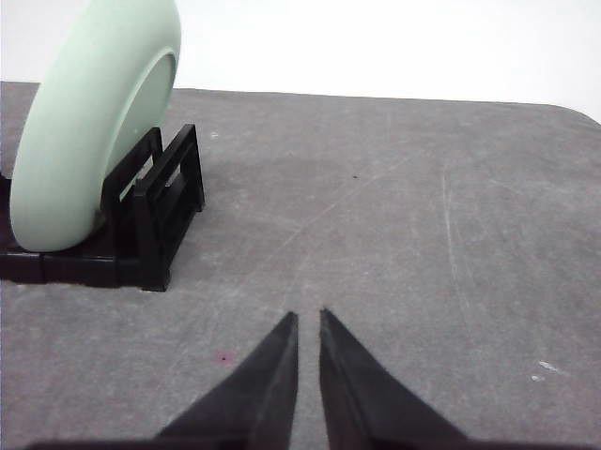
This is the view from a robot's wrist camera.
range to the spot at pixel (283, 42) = 65.7 cm.
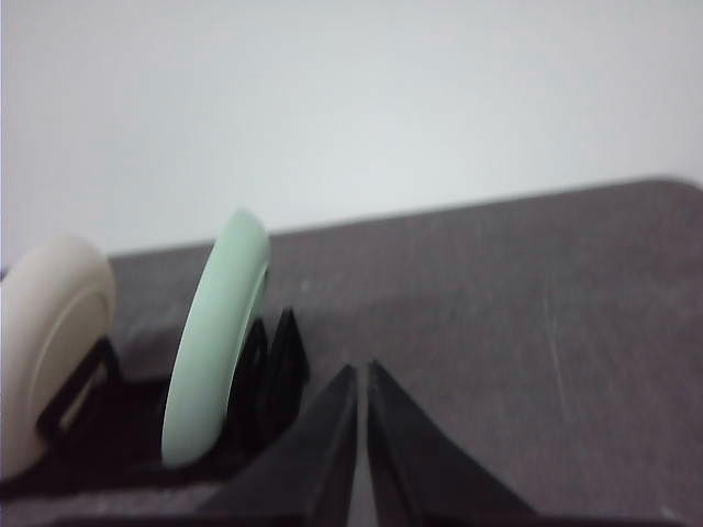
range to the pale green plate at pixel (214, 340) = 29.5 cm.
